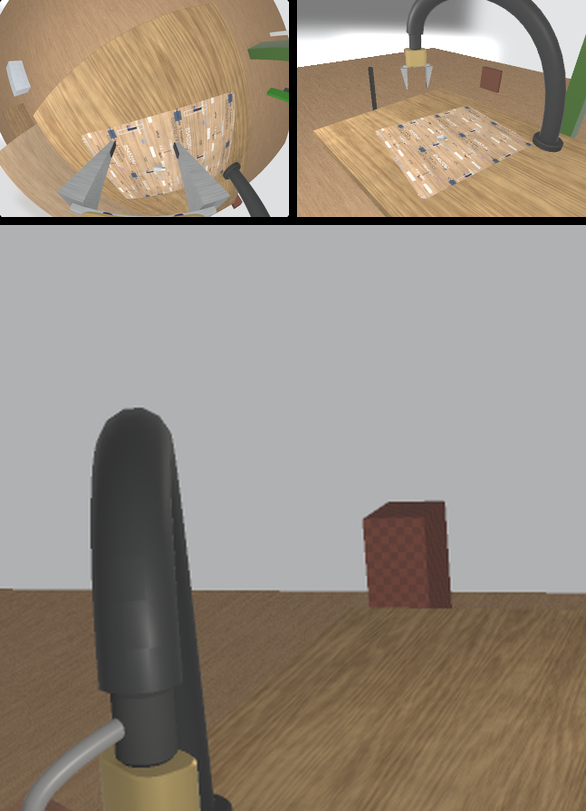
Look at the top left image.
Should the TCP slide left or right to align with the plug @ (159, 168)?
right

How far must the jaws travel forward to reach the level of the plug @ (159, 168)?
10.7 centimetres

